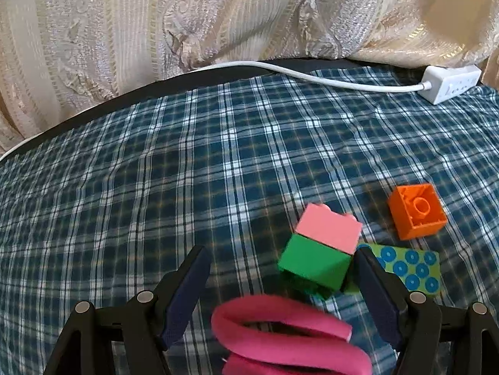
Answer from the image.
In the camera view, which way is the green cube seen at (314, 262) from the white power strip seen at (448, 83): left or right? Left.
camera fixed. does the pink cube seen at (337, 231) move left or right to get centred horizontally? Left.
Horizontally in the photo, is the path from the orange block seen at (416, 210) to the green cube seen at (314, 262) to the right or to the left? Left.
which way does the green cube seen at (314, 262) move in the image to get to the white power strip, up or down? Up.
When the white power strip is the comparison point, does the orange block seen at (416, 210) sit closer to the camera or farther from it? Closer.
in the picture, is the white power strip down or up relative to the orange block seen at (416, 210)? Up.
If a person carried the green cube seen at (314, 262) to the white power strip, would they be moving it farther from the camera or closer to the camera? Farther.
